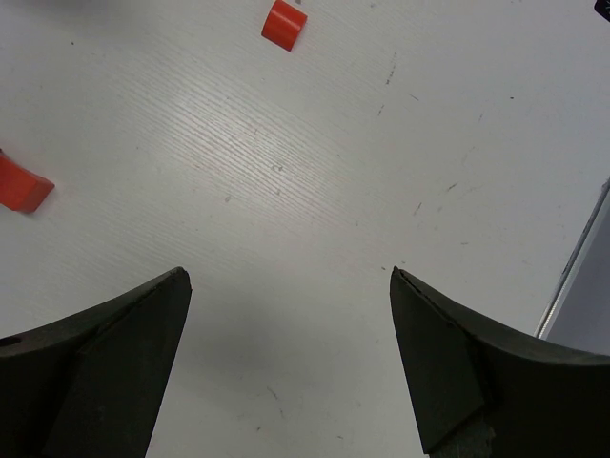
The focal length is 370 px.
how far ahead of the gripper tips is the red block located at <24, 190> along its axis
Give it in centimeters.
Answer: 12.6
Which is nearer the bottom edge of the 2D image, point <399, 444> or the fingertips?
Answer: point <399, 444>
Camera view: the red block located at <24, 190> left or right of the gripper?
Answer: left
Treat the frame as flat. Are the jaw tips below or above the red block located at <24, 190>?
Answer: below
